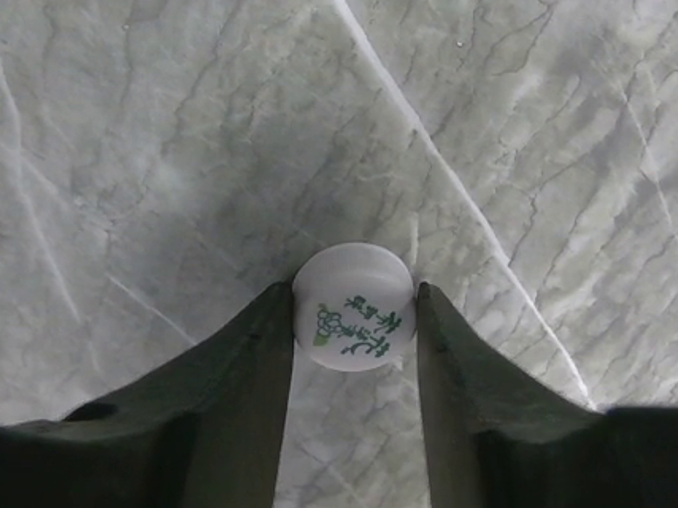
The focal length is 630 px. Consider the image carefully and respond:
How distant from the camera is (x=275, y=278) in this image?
15.0 centimetres

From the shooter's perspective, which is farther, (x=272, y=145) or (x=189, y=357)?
(x=272, y=145)

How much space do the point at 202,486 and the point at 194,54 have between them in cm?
8.1

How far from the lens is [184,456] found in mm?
72

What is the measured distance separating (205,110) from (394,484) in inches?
4.94

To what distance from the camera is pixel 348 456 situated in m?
0.183

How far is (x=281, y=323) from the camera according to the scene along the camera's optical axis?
0.132m

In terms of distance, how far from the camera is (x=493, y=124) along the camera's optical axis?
0.133m

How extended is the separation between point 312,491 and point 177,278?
83 millimetres

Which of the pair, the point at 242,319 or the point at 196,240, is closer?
the point at 242,319

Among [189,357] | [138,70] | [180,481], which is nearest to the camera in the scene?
[180,481]

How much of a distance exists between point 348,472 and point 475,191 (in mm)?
95

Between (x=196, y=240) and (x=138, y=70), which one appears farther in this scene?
(x=196, y=240)

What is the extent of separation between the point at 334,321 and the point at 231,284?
26mm

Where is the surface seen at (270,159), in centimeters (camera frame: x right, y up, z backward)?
(-1.5, 2.0, -13.4)

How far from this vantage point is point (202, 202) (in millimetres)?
138

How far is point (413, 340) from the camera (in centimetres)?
16.2

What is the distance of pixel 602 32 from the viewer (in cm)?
12.4

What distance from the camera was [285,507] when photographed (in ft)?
0.630

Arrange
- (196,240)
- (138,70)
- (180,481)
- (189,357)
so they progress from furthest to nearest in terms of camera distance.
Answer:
1. (196,240)
2. (138,70)
3. (189,357)
4. (180,481)

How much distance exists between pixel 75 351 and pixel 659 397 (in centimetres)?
16.2

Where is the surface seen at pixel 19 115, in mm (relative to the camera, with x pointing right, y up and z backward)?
(-63, 28, -126)

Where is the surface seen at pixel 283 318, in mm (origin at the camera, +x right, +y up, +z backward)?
(-12, -13, -134)
